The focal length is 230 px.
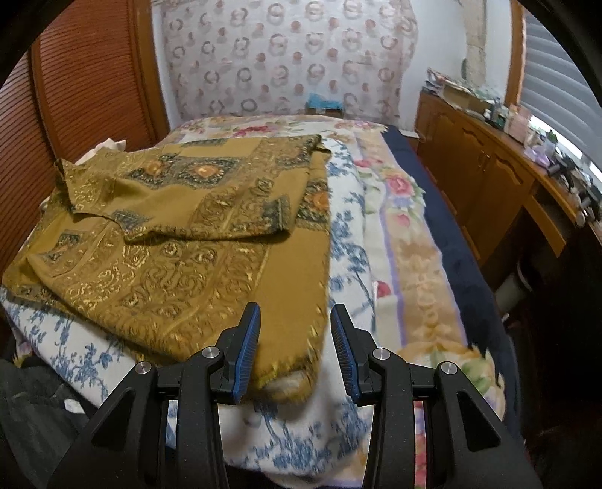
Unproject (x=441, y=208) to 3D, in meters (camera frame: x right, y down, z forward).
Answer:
(0.521, -0.144, 0.698)

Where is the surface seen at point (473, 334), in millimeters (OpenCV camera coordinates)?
(400, 191, 381)

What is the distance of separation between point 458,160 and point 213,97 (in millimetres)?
2145

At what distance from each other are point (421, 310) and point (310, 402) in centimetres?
41.4

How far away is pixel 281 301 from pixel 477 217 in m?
1.363

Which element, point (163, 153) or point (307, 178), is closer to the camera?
point (307, 178)

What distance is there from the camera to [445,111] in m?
1.209

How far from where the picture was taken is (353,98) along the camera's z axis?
1701 millimetres

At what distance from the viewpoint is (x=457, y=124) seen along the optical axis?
1095 mm

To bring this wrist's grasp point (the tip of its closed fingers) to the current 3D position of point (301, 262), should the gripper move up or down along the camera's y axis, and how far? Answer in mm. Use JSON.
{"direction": "up", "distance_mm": 25}

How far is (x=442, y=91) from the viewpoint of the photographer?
3.865 ft

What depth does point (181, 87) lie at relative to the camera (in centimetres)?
167.3

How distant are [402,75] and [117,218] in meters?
2.255

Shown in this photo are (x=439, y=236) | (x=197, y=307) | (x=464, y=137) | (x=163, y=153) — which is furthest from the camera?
(x=464, y=137)

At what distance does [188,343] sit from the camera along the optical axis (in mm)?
133

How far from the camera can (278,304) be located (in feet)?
0.578

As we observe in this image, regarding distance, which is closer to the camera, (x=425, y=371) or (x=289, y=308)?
(x=425, y=371)

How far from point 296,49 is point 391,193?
1697mm

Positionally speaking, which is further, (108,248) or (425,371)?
(108,248)

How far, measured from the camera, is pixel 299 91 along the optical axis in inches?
68.04

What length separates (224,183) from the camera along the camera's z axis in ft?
0.942

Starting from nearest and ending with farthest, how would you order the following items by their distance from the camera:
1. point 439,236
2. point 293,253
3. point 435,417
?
point 435,417 < point 293,253 < point 439,236

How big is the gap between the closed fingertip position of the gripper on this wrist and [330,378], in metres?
0.058

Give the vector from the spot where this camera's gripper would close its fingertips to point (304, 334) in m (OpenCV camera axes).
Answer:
(0.006, 0.023, 0.026)

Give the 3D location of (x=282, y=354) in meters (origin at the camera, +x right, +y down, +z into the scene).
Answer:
(-0.008, 0.069, 0.142)

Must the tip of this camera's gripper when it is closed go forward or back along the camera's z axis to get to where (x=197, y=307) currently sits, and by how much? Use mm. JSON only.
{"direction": "forward", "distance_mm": 41}

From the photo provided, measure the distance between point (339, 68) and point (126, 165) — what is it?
6.401 feet
